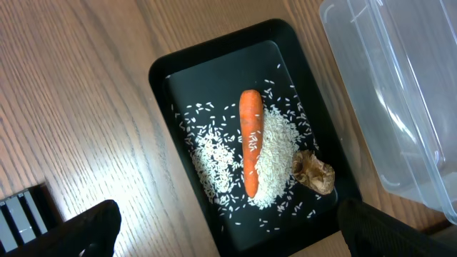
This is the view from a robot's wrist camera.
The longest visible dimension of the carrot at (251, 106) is 13.0 centimetres.
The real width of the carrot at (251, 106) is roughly 2.4 centimetres.
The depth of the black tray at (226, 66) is 30.9 centimetres.
